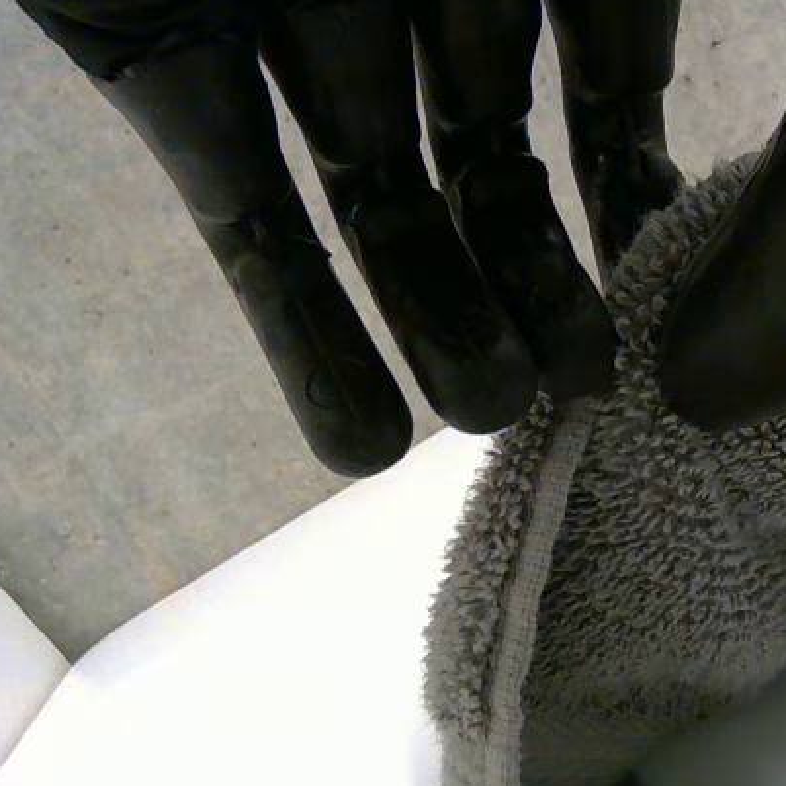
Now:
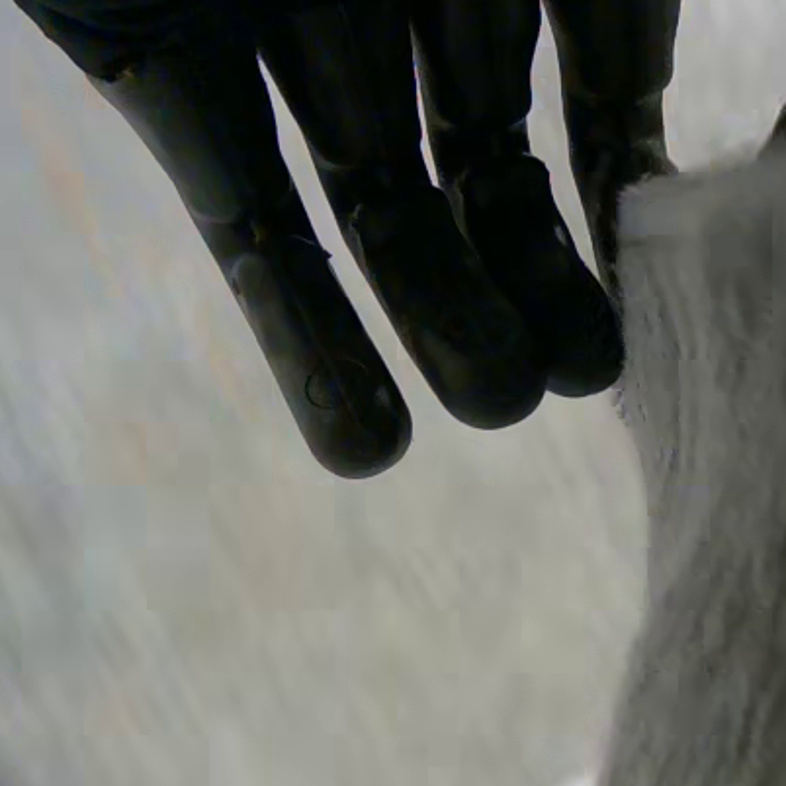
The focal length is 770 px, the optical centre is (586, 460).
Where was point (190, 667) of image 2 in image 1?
[41, 279]
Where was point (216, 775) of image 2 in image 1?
[93, 392]
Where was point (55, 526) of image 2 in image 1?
out of view
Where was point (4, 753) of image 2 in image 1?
out of view
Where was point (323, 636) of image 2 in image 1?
[182, 245]
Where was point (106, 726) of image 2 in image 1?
out of view
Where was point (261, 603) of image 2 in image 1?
[106, 208]
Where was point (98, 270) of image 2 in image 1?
out of view
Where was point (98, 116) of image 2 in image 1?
out of view
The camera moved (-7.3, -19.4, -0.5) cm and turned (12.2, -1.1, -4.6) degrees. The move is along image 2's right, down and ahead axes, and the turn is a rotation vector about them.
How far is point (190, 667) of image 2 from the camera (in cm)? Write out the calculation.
Same point in image 1: (41, 279)
Lens distortion: small
Corrected for the turn = (41, 279) rotated by (-12.2, 1.1, 4.6) degrees = (89, 407)
Disparity in y = 407 - 667 = -260 px
Pixels from centre = 407 - 460 = -53 px
Depth = (focal length · move down - pixels from centre · move ahead) / disparity = (770 · (-19.4) - (-53) · (-0.5)) / (-260) = (-14938 - 26.5) / (-260) = -14964.5 / (-260) = 57.6 cm
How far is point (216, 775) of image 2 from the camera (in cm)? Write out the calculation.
Same point in image 1: (93, 392)
Lens distortion: small
Corrected for the turn = (93, 392) rotated by (-12.2, 1.1, 4.6) degrees = (115, 518)
Disparity in y = 518 - 775 = -257 px
Pixels from centre = 518 - 460 = 58 px
Depth = (focal length · move down - pixels from centre · move ahead) / disparity = (770 · (-19.4) - 58 · (-0.5)) / (-257) = (-14938 - (-29)) / (-257) = -14909 / (-257) = 58.0 cm
